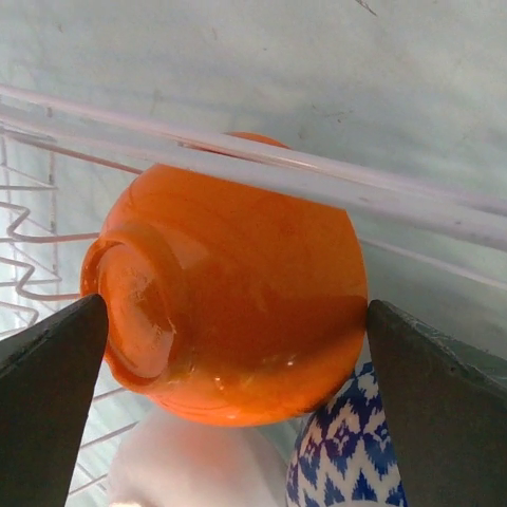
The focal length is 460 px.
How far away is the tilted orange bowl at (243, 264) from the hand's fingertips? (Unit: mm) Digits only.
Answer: 26
